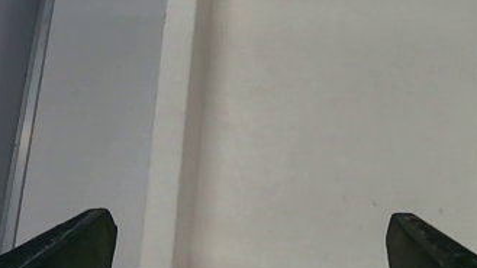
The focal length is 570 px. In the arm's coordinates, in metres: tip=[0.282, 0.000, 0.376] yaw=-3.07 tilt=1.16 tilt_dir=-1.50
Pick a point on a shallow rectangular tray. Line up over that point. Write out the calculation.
Shallow rectangular tray: pixel (167, 122)
Spot straight below the gripper: (260, 264)
Gap right in the picture ≈ -0.041 m
Gap up in the picture ≈ 0.059 m
Picture right, in the arm's axes = (cos(yaw), sin(yaw)) = (cos(-3.07), sin(-3.07)) = (-0.997, -0.072)
Picture up, in the arm's axes = (-sin(yaw), cos(yaw)) = (0.072, -0.997)
Move = gap right * picture right + gap up * picture up = -0.041 * (-0.997, -0.072) + 0.059 * (0.072, -0.997) = (0.045, -0.056) m
Goal = tip + move = (0.282, 0.000) + (0.045, -0.056) = (0.327, -0.056) m
Distance to move = sqrt(0.045^2 + (-0.056)^2) = 0.072 m
Lined up before moving (within 0.02 m)? 0.072 >= 0.02, so no
